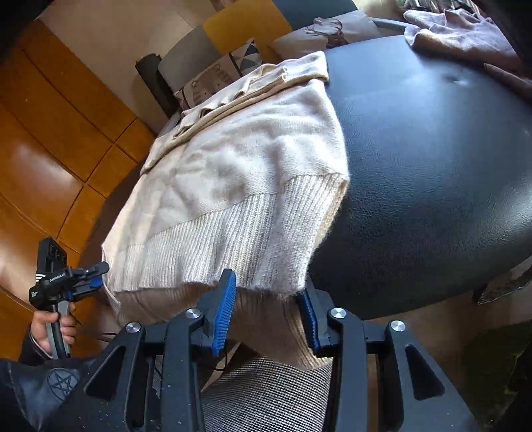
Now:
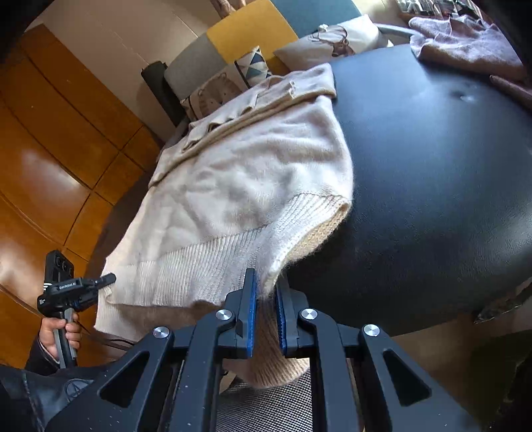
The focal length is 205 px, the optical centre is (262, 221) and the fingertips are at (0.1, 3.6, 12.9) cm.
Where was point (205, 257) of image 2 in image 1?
[192, 233]
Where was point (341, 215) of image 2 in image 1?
[341, 193]
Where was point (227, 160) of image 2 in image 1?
[217, 141]
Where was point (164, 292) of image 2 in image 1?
[151, 274]
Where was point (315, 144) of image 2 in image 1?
[306, 120]
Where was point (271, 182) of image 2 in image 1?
[260, 157]
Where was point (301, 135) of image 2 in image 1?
[292, 114]
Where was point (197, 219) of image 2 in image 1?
[185, 199]
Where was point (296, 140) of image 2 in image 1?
[287, 118]
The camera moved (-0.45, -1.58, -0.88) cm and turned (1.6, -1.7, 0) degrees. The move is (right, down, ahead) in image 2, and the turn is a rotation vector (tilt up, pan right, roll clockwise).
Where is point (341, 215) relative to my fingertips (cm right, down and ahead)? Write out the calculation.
In image 1: (341, 193)
Lens distortion: too large to triangulate
Depth by eye ≈ 14.0 cm
Right of the camera ≈ 5.7 cm
Down from the camera ≈ -0.4 cm
From the fingertips = (right, down, depth) − fingertips = (5.7, -0.4, 14.0) − (0.1, 3.6, 12.9) = (5.6, -4.0, 1.1) cm
Between the fingers? no
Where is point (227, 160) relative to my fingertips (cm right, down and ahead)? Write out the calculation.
In image 1: (217, 141)
Lens distortion: too large to triangulate
Depth by eye ≈ 28.5 cm
Right of the camera ≈ -5.2 cm
Down from the camera ≈ -9.0 cm
From the fingertips = (right, down, depth) − fingertips = (-5.2, -9.0, 28.5) − (0.1, 3.6, 12.9) = (-5.3, -12.6, 15.6) cm
Between the fingers? no
